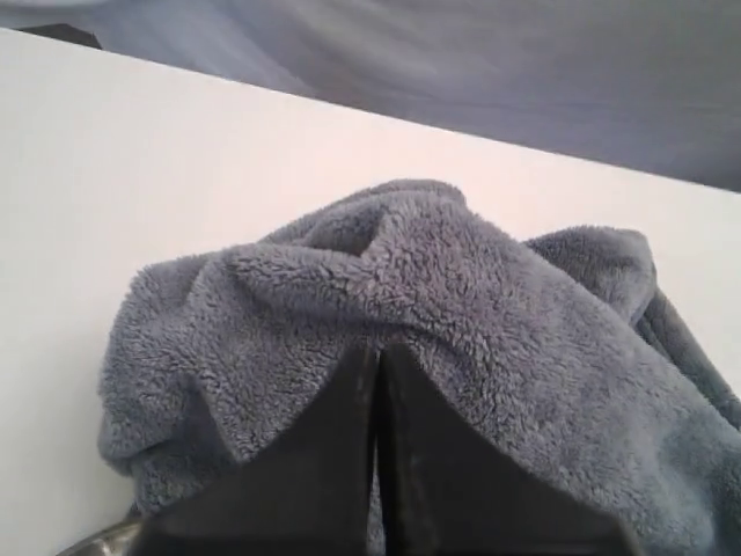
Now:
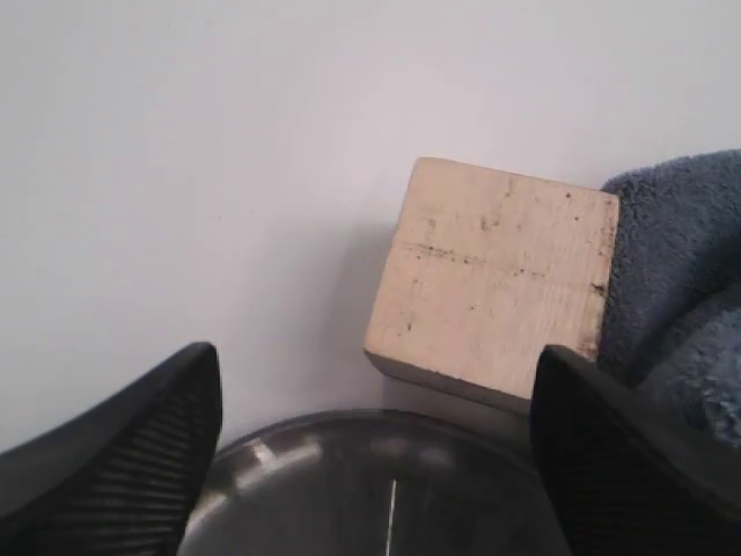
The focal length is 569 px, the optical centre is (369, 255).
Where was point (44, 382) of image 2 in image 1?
out of view
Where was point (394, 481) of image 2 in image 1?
out of view
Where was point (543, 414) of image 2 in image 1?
on the gripper
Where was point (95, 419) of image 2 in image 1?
on the gripper
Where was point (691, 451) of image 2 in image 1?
on the gripper
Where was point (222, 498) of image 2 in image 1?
out of view
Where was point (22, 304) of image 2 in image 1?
out of view
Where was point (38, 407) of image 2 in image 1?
out of view
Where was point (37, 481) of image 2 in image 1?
on the gripper
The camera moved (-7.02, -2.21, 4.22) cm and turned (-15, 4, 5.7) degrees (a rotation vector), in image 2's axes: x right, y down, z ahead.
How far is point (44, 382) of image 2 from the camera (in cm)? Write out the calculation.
Same point in image 1: out of view, so can't triangulate
Depth ≈ 28.2 cm
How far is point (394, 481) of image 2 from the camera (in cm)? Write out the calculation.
Same point in image 1: out of view, so can't triangulate
Depth ≈ 24.8 cm
